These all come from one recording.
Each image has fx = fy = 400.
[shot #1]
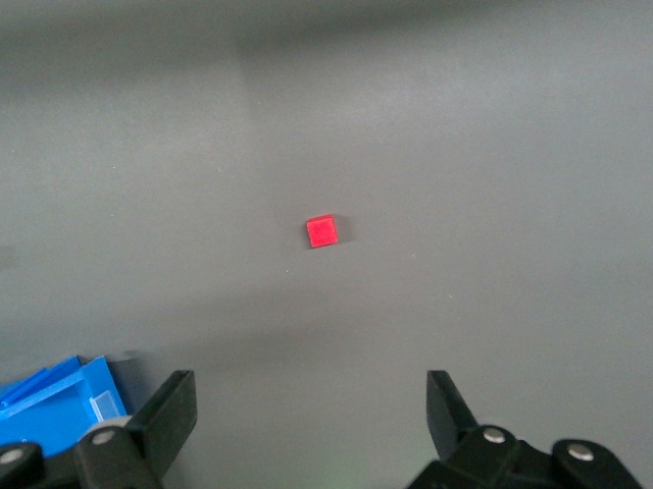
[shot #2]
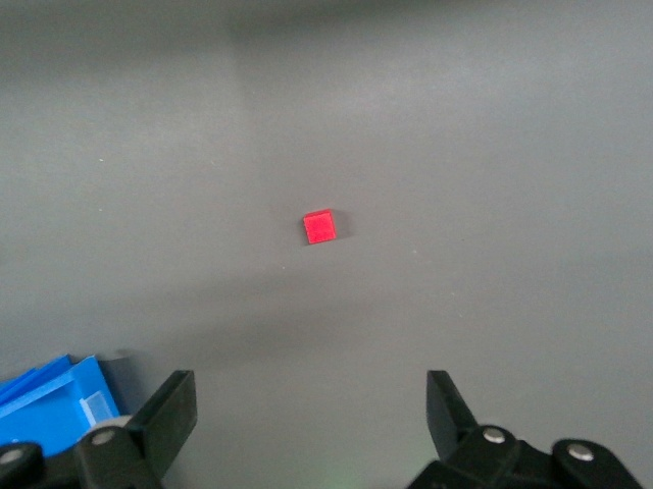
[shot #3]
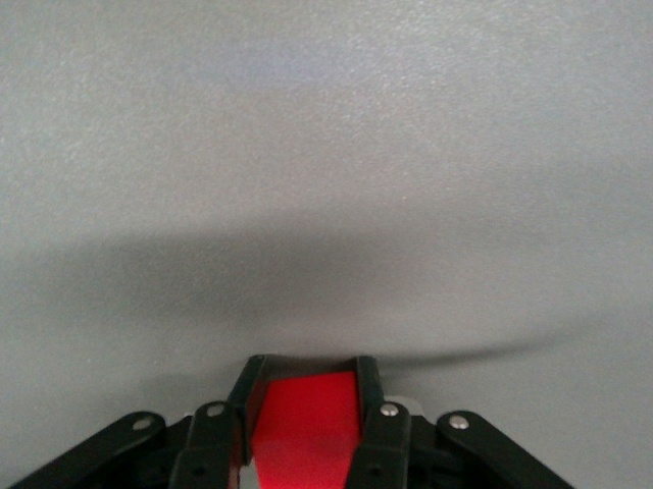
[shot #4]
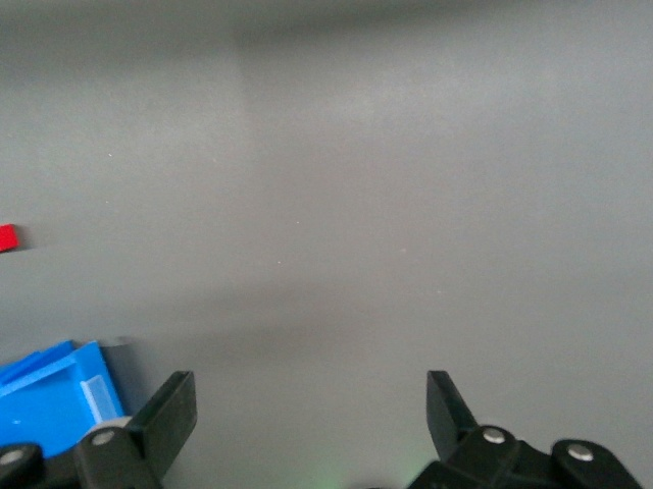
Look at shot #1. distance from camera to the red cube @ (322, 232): 56.7 cm
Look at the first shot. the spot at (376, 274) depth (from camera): 59.5 cm
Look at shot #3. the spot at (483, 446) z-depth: 9.8 cm
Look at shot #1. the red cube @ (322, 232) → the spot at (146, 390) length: 39.6 cm
